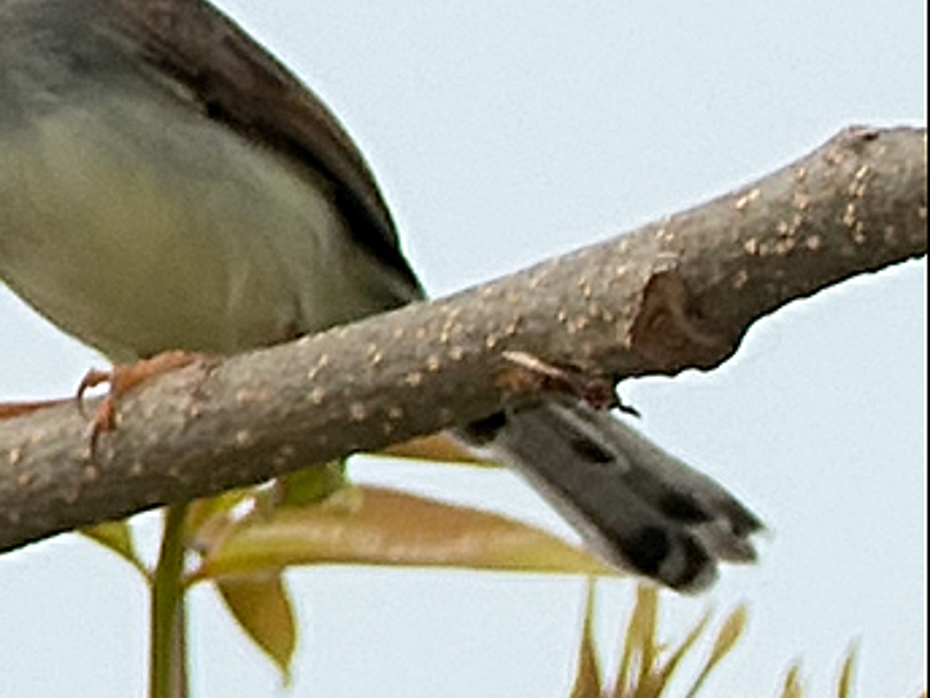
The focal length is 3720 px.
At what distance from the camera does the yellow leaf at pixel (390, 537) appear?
365 mm.
